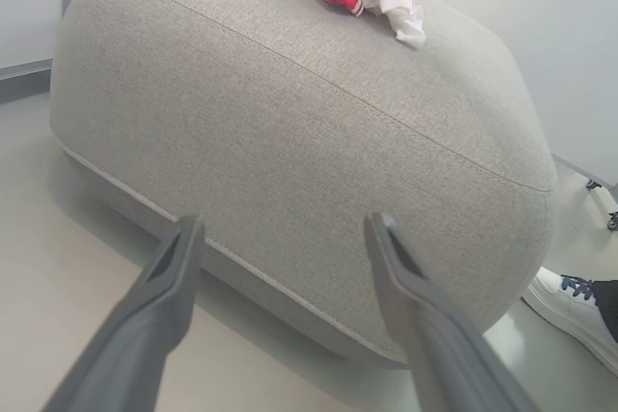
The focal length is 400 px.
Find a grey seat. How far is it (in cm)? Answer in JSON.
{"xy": [299, 112], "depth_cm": 33.8}
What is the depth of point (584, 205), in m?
1.289
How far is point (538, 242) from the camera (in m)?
0.329
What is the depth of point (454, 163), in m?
0.319
